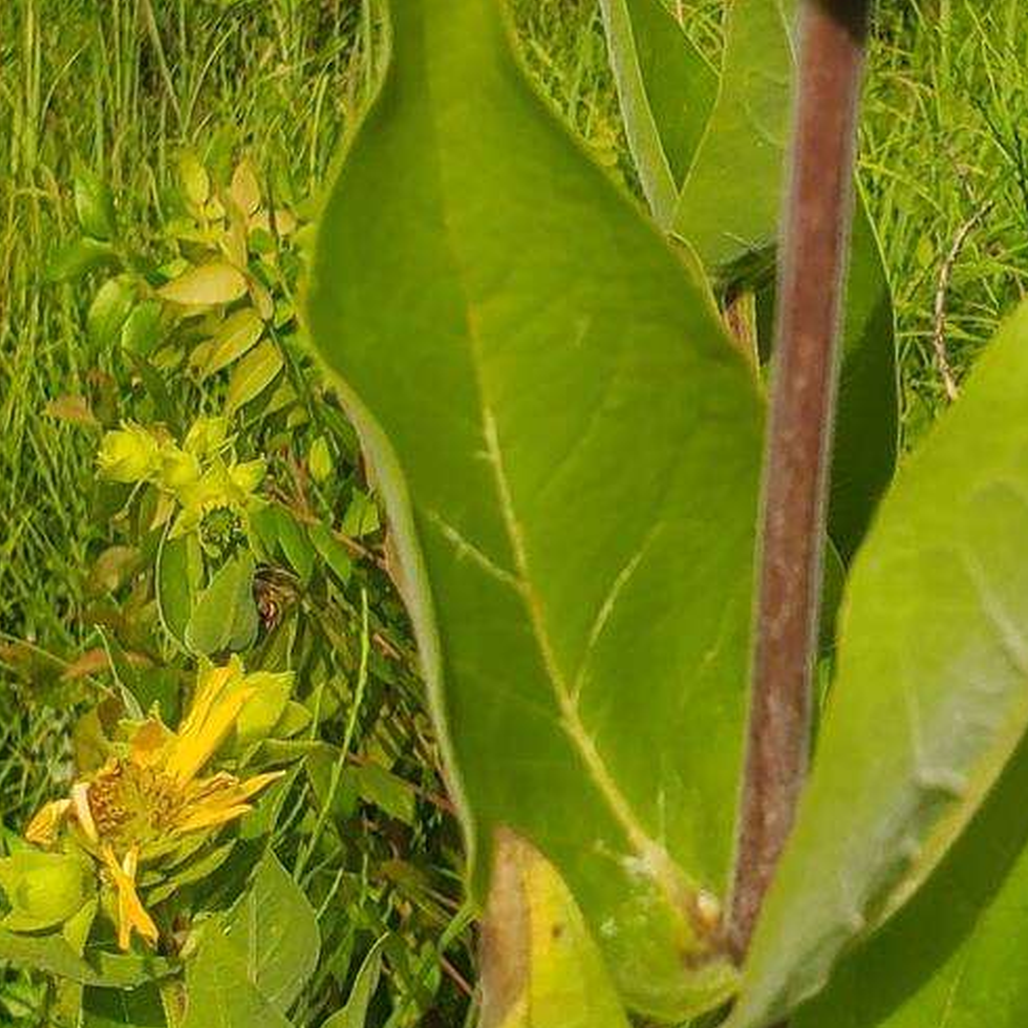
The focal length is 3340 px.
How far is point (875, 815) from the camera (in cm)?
37.7
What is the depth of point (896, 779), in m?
0.377
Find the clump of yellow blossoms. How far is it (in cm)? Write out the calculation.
Position in the image: (162, 789)
Opposite edges: (84, 875), (273, 674)
Apparent span = sqrt((273 - 84)^2 + (875 - 674)^2) = 276 px
Physical span: about 6.0 cm
Depth = focal length * physical span / apparent span = 3340 * 6.0 / 276 = 72.6 cm
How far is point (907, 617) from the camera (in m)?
0.380
